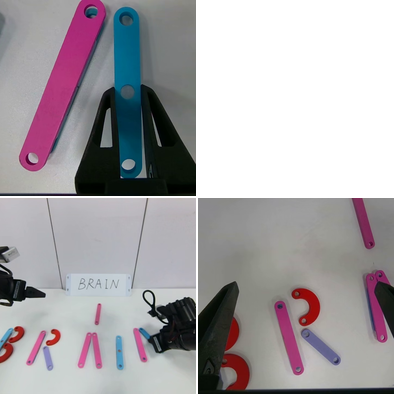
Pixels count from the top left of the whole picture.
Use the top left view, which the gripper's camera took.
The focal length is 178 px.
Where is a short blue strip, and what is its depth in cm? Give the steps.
Pixel: (126, 54)
Edges: (115, 92), (140, 91)
Span in pixels = sqrt((140 - 115)^2 + (92 - 91)^2) = 25 px
True span: about 1.7 cm
Distance = focal length * true span / span in pixels = 178 * 1.7 / 25 = 12.1 cm
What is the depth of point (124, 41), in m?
0.122
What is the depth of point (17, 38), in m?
0.133
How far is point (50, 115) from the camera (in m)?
0.124
